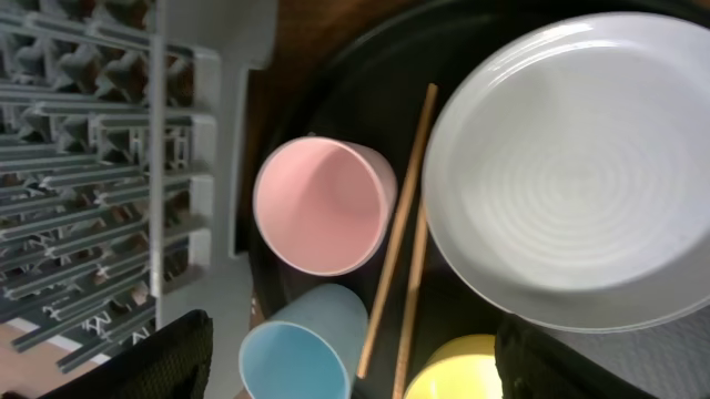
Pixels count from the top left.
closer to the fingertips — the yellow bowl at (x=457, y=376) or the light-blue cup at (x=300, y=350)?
the light-blue cup
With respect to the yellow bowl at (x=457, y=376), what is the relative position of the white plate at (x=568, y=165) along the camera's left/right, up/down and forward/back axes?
55 mm right, 159 mm up and 52 mm back
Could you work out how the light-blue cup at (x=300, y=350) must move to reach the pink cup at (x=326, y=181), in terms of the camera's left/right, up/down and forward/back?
19 mm right, 124 mm up and 7 mm forward
